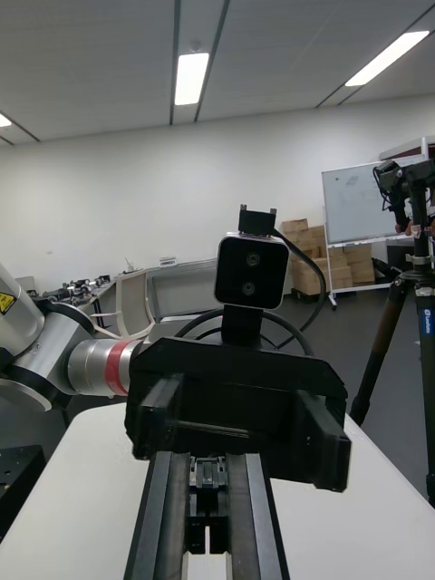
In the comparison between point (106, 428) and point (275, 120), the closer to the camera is point (106, 428).
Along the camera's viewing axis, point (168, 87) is 12 feet out.
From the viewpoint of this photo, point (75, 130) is 15 feet away.
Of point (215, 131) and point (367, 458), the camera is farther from point (215, 131).
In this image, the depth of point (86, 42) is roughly 9 feet.
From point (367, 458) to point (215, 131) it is 16 feet.
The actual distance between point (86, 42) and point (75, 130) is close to 6 feet.
